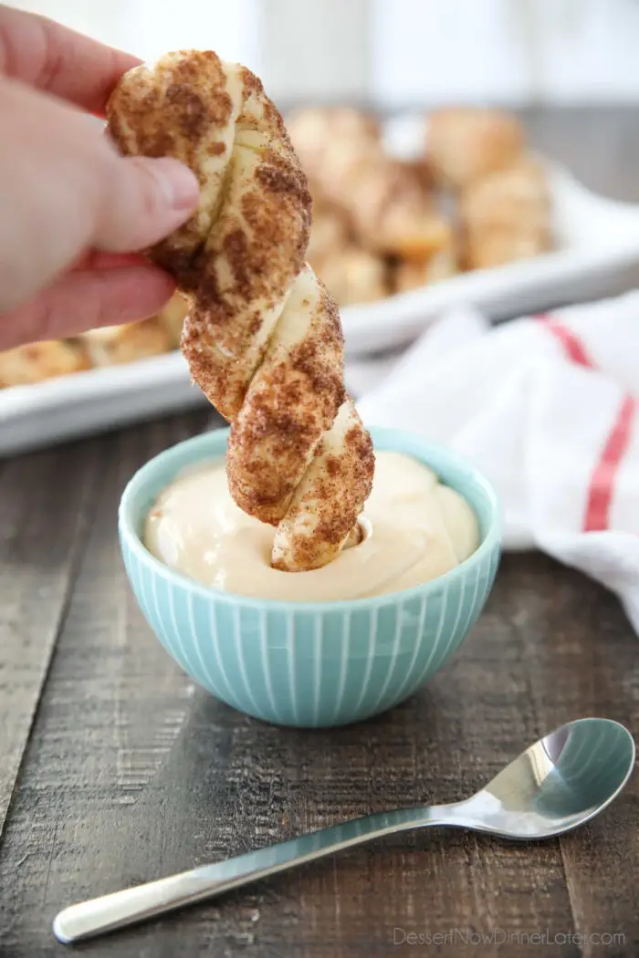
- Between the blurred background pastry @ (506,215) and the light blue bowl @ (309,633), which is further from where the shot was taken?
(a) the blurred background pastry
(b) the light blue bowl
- (a)
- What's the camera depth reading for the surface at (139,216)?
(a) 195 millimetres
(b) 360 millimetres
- (b)
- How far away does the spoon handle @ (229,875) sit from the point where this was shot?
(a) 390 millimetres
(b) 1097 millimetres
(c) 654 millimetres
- (a)
